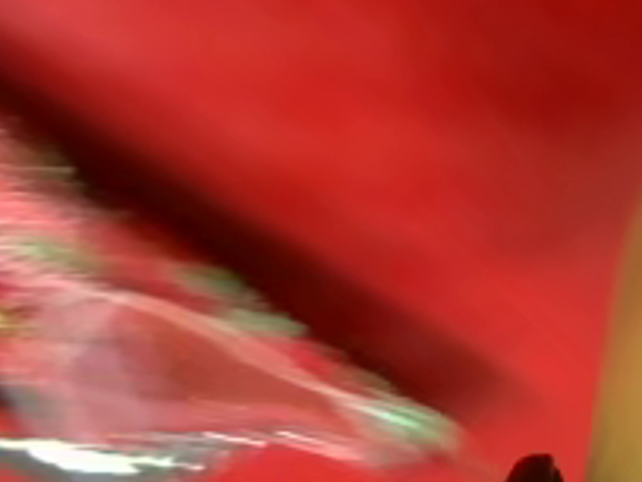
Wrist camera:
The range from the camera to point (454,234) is 16.6 centimeters.
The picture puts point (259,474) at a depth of 20.2 centimeters.
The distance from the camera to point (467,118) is 15.1 centimeters.
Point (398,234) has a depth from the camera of 16.6 centimeters.
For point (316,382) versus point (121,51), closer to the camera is point (121,51).
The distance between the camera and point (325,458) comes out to 20.1 centimeters.
